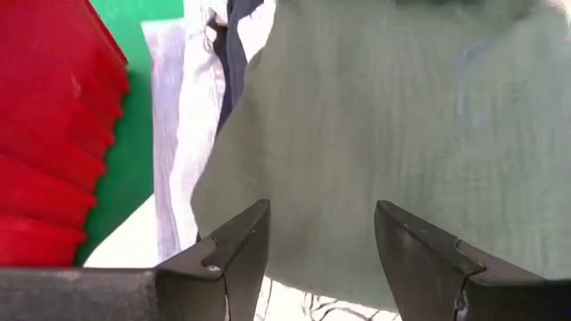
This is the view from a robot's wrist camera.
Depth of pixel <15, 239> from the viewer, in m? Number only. 0.183
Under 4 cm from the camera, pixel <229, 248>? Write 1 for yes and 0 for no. 0
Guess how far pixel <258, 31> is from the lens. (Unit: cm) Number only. 23.4
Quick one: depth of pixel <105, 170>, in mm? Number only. 274
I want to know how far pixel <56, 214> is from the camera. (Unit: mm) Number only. 216
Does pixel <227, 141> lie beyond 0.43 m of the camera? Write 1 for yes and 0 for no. 0
